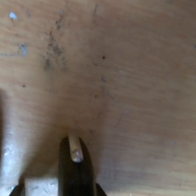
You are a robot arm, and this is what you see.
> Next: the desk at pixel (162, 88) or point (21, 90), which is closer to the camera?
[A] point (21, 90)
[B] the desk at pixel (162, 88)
[A] point (21, 90)
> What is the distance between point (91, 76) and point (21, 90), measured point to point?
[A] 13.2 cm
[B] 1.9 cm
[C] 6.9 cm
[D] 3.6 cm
[D] 3.6 cm
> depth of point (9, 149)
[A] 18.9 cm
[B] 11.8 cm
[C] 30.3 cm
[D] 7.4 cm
[D] 7.4 cm
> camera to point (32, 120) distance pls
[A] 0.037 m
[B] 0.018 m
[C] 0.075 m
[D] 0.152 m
[C] 0.075 m
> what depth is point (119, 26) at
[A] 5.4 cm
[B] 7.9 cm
[B] 7.9 cm
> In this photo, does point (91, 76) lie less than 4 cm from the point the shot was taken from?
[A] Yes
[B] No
[B] No
